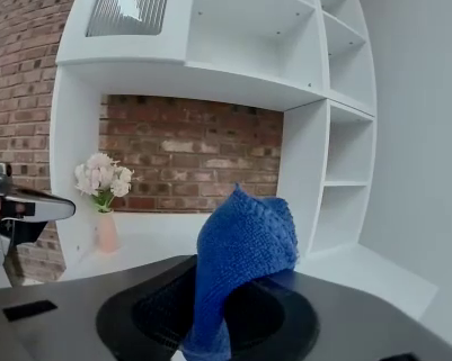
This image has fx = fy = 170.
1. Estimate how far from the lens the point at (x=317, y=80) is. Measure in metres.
0.446 metres
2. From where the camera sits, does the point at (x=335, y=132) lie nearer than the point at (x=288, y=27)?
No
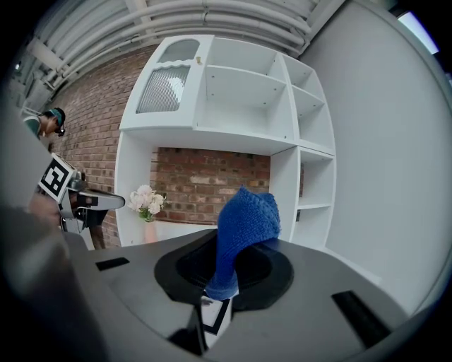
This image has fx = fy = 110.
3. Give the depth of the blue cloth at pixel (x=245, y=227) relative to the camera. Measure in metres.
0.073 metres
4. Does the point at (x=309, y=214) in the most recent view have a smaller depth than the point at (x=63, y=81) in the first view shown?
No
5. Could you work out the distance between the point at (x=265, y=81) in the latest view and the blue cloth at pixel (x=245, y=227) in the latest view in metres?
0.618 metres
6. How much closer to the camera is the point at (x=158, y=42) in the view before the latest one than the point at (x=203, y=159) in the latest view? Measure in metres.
0.365 metres
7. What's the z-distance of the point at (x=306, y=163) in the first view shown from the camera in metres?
0.545 metres
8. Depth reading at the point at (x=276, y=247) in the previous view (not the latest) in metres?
0.075 metres
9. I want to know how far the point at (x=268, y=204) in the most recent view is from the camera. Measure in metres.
0.081 metres
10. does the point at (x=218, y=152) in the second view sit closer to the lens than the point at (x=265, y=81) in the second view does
No
